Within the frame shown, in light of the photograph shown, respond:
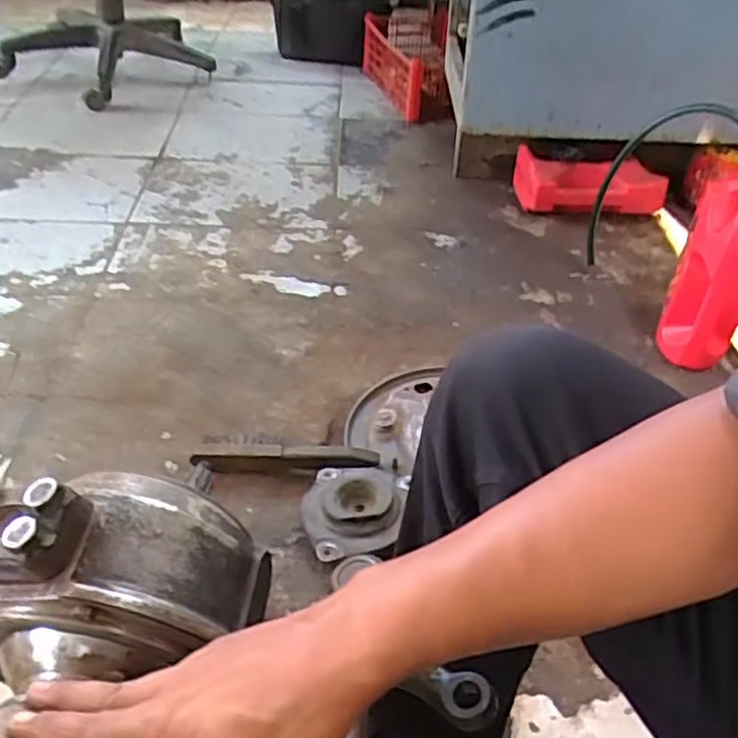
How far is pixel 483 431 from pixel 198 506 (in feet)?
0.60

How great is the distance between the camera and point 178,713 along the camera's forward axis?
0.30 metres

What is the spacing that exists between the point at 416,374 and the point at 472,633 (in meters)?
0.79

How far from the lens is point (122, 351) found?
1122 millimetres

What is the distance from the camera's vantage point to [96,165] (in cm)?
157.2

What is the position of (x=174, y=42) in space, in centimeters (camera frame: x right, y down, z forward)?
(-49.6, -83.9, 193.6)

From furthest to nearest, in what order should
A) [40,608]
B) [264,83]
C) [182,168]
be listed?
[264,83]
[182,168]
[40,608]

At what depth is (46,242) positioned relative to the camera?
52.52 inches

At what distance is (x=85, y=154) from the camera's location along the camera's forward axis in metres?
1.60

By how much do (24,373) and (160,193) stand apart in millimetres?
558

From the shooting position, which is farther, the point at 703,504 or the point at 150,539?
the point at 150,539

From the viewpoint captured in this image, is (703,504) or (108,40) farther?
(108,40)

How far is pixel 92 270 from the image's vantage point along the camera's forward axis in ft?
4.20

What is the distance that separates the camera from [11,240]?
1.34 metres

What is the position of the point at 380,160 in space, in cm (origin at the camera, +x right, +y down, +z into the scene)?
(2.9, -46.4, 164.8)

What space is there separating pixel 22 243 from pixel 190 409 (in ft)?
1.82

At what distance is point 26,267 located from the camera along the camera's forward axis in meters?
1.28

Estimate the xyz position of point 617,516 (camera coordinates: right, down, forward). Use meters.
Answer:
(0.110, 0.065, 0.312)

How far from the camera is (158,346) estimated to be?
1132mm

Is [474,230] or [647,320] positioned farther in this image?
[474,230]

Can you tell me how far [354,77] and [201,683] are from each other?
1931 mm

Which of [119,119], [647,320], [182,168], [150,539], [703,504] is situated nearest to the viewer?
[703,504]

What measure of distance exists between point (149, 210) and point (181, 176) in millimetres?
146
